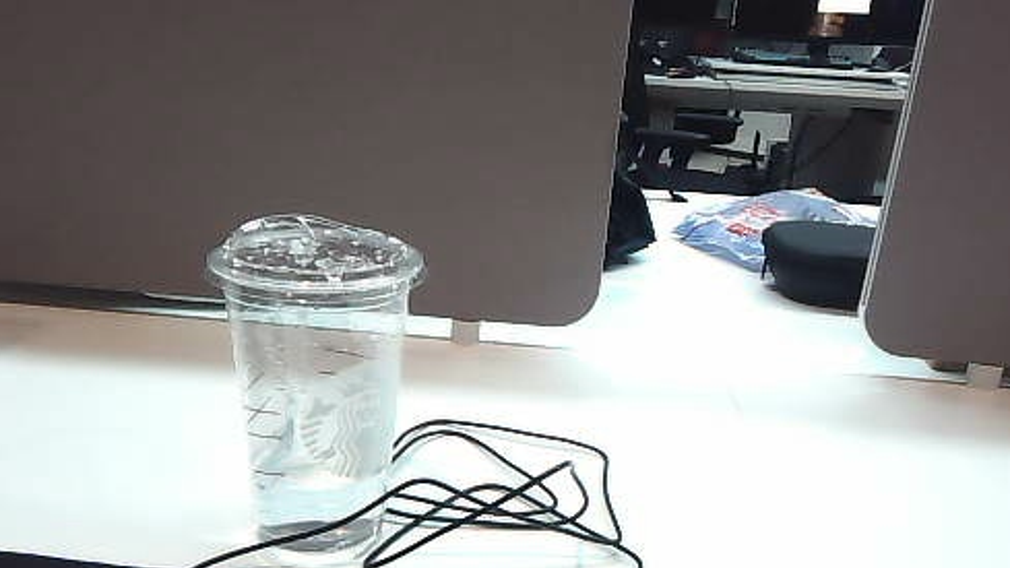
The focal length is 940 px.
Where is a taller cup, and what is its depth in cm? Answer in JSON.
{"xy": [317, 290], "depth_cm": 38.8}
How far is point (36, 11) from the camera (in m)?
0.650
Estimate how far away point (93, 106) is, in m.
0.676
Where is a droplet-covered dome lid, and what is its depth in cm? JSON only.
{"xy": [288, 257], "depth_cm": 40.6}
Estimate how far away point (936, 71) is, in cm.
64.4
